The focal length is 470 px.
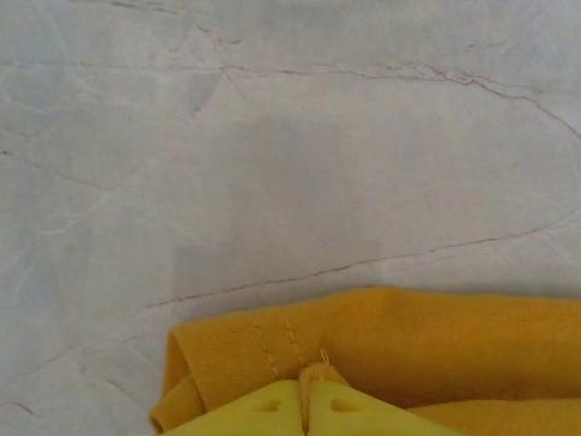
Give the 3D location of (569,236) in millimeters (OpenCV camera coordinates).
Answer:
(69, 5, 114)

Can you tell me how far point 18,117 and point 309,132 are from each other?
66 mm

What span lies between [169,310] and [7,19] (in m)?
0.07

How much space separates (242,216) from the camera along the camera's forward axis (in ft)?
0.37

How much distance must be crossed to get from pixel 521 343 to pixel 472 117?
0.182 ft

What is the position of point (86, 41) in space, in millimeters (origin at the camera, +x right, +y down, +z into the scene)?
(-45, -39, 106)

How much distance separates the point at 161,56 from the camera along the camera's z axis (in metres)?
0.11

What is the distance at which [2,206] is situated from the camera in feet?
0.36

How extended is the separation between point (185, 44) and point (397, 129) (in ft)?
0.17

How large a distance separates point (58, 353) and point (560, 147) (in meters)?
0.13

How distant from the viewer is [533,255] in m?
0.12

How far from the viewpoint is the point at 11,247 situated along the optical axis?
111 millimetres

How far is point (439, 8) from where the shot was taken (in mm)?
107

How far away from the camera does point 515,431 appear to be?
103 millimetres

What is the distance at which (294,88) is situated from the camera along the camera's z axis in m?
0.11

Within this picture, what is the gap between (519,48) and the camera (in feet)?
0.36

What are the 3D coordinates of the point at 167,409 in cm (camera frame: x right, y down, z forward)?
(-2.5, 3.9, 9.5)
